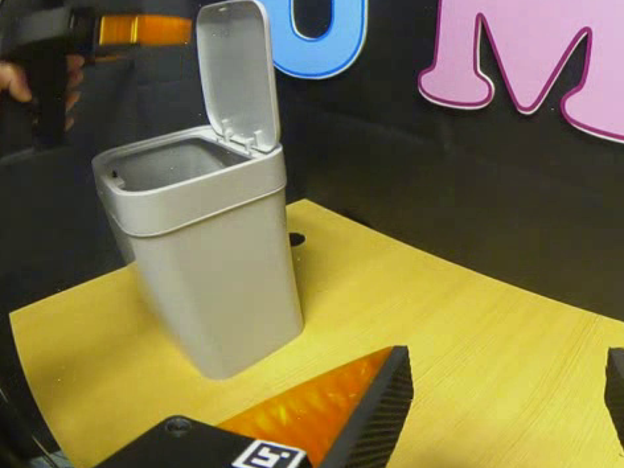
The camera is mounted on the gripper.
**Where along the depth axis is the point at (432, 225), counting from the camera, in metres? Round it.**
Approximately 0.67 m.

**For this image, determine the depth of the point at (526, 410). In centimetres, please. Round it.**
I'd estimate 40 cm.

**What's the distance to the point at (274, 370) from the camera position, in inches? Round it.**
Roughly 21 in from the viewpoint.

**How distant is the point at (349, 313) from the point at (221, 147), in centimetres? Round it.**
I get 31 cm.

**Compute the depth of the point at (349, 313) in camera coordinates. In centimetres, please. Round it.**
That's 61 cm.

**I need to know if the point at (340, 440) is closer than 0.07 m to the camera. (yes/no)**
no

